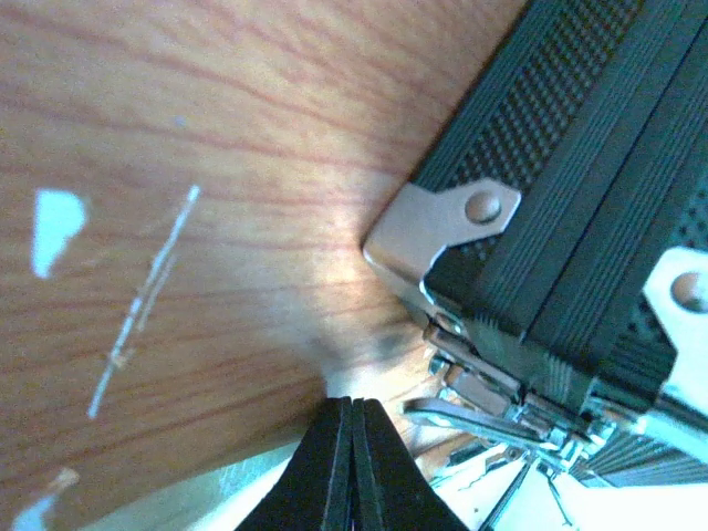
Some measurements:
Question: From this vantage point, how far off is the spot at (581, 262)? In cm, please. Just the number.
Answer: 6.1

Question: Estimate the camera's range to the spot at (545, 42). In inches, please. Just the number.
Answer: 3.2

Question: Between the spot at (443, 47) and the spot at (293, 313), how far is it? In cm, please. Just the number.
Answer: 5.2

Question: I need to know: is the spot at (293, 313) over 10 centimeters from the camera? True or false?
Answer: false

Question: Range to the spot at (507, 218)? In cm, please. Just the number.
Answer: 6.8

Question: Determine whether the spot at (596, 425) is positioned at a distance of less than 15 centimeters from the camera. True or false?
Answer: true

